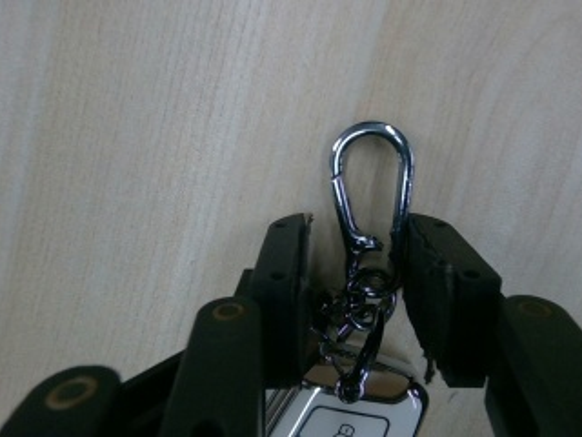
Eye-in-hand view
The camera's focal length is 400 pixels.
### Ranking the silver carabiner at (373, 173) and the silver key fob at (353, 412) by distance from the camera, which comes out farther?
My answer is the silver carabiner.

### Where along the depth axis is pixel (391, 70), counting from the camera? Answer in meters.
I'd say 0.104 meters.

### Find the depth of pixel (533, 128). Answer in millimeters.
I'd say 103 millimeters.

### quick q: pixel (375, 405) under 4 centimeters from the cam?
No

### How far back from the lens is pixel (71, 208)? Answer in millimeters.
Somewhere near 115 millimeters.

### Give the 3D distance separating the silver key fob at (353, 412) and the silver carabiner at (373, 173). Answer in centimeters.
I get 5.9 centimeters.

